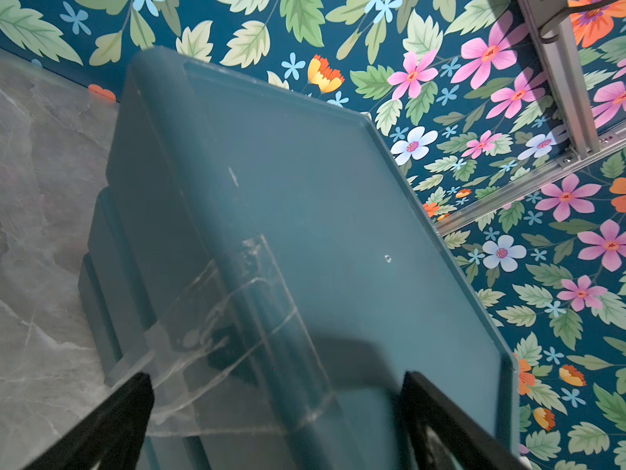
**1in: is the spot at pixel 491,449 farther than that from the camera? Return a boolean.**
true

**I want the depth gap: how far behind the spot at pixel 171,206 is the spot at pixel 584,140? Round it. Reply in plain English.**
Seen from the camera, the spot at pixel 584,140 lies further off than the spot at pixel 171,206 by about 20in.

**Need depth of the spot at pixel 39,228 from the camera. Round it. Reply in plain English.**
In this image, the depth of the spot at pixel 39,228 is roughly 8in.

**How far off is the spot at pixel 215,380 from whoever took this picture? Round it. Reply in plain English.**
From the lens, the spot at pixel 215,380 is about 3in away.

**Range to the spot at pixel 25,98? Round it. Reply in plain English.**
The spot at pixel 25,98 lies at roughly 10in from the camera.

**What is the direct line distance between the spot at pixel 584,140 and the spot at pixel 215,380? Round it. Reply in plain English.**
The spot at pixel 584,140 and the spot at pixel 215,380 are 32in apart.

**depth from camera for the spot at pixel 298,34
Round it. Reply in plain English.**
Seen from the camera, the spot at pixel 298,34 lies at a depth of 13in.

